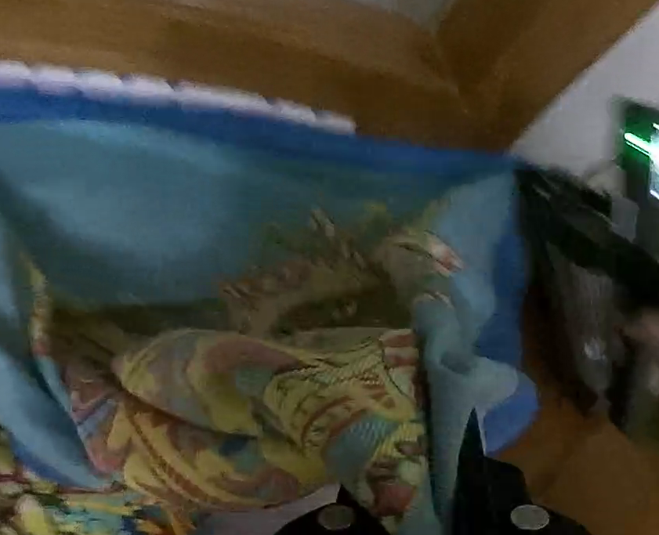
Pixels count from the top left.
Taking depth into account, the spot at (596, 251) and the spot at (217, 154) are 10.1 inches apart.
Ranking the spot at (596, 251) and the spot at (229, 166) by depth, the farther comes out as the spot at (229, 166).
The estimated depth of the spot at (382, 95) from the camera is 15.0 inches.
